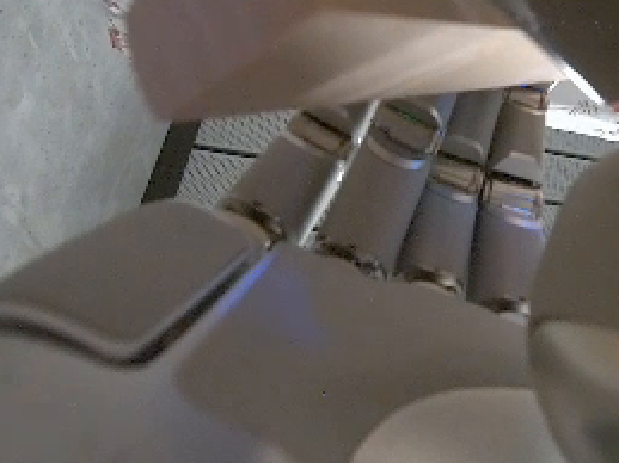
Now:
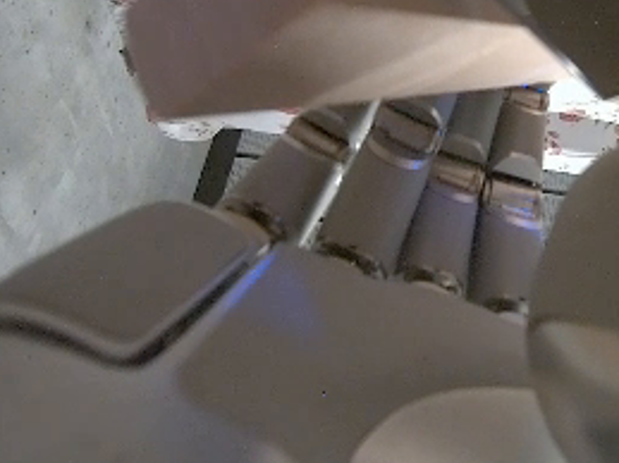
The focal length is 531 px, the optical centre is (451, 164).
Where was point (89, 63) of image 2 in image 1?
out of view
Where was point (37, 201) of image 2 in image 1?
out of view
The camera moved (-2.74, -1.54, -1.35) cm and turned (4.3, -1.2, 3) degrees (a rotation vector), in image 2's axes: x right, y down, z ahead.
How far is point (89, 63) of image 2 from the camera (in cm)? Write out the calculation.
Match in image 1: out of view, so can't triangulate
Depth ~ 94.8 cm
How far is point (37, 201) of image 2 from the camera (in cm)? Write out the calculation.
Match in image 1: out of view, so can't triangulate
Depth ~ 84.1 cm
